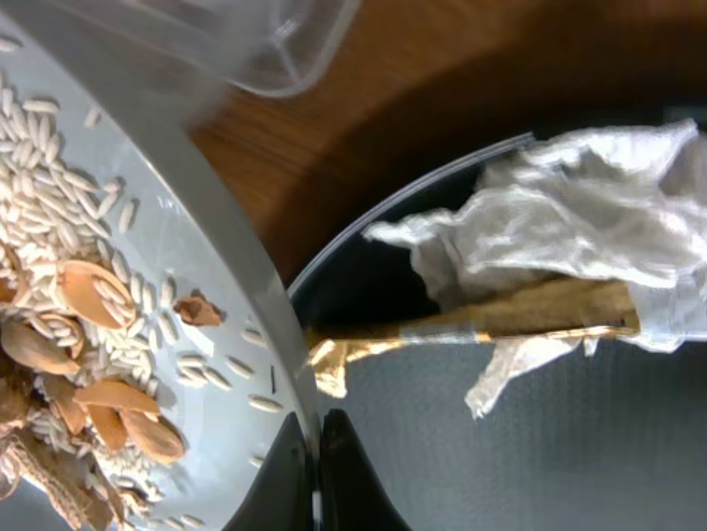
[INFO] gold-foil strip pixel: (x=483, y=319)
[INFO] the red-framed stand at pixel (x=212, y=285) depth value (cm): Red-framed stand not found.
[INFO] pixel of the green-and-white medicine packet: Green-and-white medicine packet not visible.
